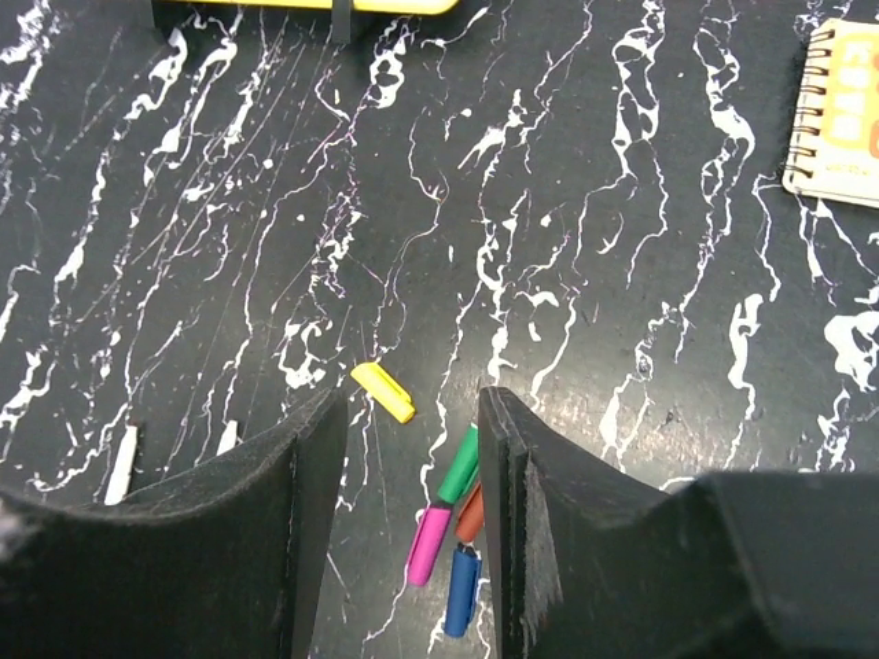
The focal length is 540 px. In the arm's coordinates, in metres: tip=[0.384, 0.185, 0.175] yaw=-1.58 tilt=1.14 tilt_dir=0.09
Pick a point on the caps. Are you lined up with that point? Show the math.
Caps: at (467, 514)
Going straight down, the gripper lands at: (476, 433)
Error right in the picture ~ -0.005 m
Error up in the picture ~ -0.043 m
Picture right, in the arm's axes = (cos(yaw), sin(yaw)) = (cos(-1.58), sin(-1.58)) = (-0.009, -1.000)
Picture up, in the arm's axes = (-sin(yaw), cos(yaw)) = (1.000, -0.009)
Move = error right * picture right + error up * picture up = -0.005 * (-0.009, -1.000) + (-0.043) * (1.000, -0.009) = (-0.043, 0.005) m
Target = tip + move = (0.384, 0.185) + (-0.043, 0.005) = (0.341, 0.190) m
Distance to move = sqrt((-0.043)**2 + 0.005**2) = 0.043 m
Lined up (within 0.02 m)? 0.043 >= 0.02, so no
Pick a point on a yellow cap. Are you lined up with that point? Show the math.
Yellow cap: at (381, 390)
Going straight down, the gripper lands at: (476, 433)
Error right in the picture ~ -0.052 m
Error up in the picture ~ 0.024 m
Picture right, in the arm's axes = (cos(yaw), sin(yaw)) = (cos(-1.58), sin(-1.58)) = (-0.009, -1.000)
Picture up, in the arm's axes = (-sin(yaw), cos(yaw)) = (1.000, -0.009)
Move = error right * picture right + error up * picture up = -0.052 * (-0.009, -1.000) + 0.024 * (1.000, -0.009) = (0.024, 0.052) m
Target = tip + move = (0.384, 0.185) + (0.024, 0.052) = (0.408, 0.237) m
Distance to move = sqrt(0.024**2 + 0.052**2) = 0.057 m
Lined up (within 0.02 m)? 0.057 >= 0.02, so no
